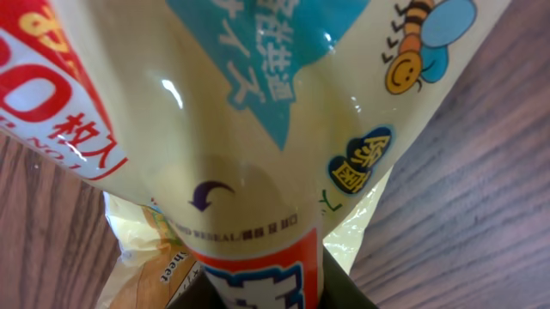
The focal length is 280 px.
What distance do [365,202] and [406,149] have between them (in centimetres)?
2.4

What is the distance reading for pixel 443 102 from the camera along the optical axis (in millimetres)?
82

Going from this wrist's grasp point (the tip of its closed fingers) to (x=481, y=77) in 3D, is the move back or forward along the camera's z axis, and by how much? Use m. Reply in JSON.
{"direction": "back", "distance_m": 0.017}

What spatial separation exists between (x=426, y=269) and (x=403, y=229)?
0.022 metres

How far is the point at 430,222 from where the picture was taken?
99 millimetres

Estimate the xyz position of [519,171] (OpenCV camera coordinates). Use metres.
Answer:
(0.077, 0.006, 0.086)

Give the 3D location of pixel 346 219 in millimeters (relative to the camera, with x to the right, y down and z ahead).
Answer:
(28, 24, 103)

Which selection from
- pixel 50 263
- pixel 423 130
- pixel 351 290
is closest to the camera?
pixel 351 290

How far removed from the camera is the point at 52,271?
14.7 cm

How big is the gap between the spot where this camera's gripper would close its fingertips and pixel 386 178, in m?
0.047

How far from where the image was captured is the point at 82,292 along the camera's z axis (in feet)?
0.494

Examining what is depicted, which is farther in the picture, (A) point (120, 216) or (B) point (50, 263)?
(B) point (50, 263)

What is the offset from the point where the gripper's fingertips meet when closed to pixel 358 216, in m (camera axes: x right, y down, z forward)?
(0.032, -0.012, 0.007)

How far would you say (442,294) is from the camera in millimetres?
111

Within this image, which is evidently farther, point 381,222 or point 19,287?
point 19,287

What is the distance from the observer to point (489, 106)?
8.0cm

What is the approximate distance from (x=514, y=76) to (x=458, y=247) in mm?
61

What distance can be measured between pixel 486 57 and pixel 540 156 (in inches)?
1.43

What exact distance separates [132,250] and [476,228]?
5.39 inches

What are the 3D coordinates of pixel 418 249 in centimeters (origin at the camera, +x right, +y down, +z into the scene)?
(5.5, 3.6, 10.4)

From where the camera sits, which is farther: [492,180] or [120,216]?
[120,216]

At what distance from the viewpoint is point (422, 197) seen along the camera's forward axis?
0.095m

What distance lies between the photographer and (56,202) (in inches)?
4.91

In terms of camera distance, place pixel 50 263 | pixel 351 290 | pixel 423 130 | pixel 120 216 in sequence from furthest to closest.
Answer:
pixel 50 263 → pixel 120 216 → pixel 423 130 → pixel 351 290

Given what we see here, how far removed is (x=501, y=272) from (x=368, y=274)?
0.156 ft

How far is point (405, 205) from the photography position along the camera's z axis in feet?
0.320

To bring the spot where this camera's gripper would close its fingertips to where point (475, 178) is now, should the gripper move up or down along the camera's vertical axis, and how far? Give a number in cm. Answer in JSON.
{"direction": "up", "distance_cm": 2.7}
